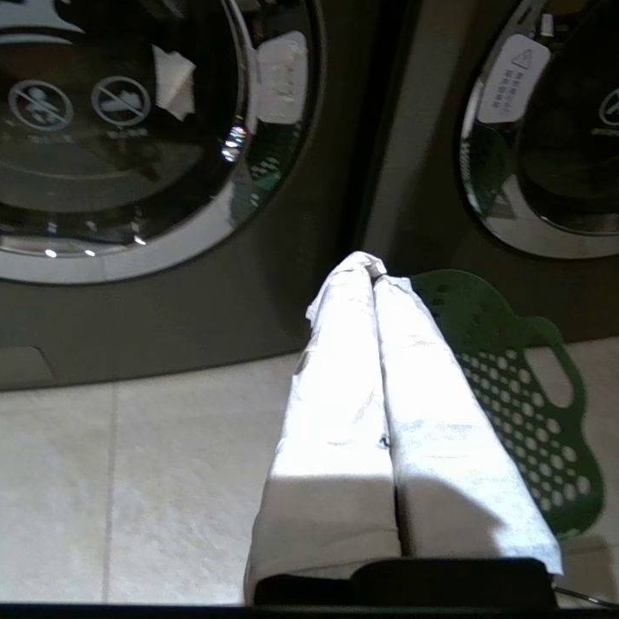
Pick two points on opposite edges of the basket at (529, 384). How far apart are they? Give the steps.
True size ≈ 35.4 cm
Endpoints: (464, 270), (601, 511)
Size in pixels = √((601 − 464)² + (511 − 270)²) = 277 px
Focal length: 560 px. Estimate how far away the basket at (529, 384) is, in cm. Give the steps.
Depth = focal length × true size / size in pixels = 560 × 35.4 / 277 = 71.6 cm
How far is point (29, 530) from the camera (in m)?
0.840
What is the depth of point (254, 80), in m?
0.554
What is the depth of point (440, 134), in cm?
64.6
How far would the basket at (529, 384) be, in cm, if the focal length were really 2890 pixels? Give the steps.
Depth = focal length × true size / size in pixels = 2890 × 35.4 / 277 = 369.3 cm
